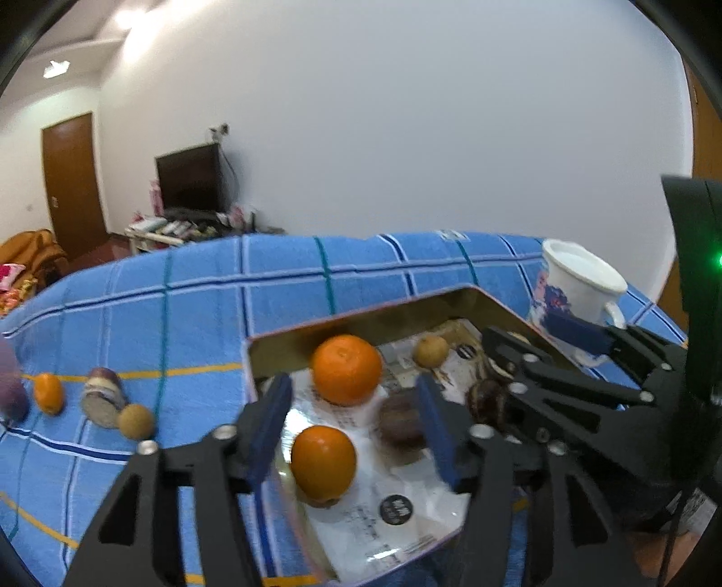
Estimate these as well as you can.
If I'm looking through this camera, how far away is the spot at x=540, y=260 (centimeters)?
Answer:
Roughly 30.4 centimeters.
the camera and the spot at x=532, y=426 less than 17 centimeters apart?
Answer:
Yes.
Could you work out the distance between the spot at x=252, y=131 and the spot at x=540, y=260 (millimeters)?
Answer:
Roughly 1542 millimeters.
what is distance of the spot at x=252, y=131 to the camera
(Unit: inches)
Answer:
Roughly 48.6 inches.
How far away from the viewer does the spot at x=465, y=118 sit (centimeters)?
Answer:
Roughly 83.1 centimeters.
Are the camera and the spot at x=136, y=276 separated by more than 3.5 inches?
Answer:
Yes.
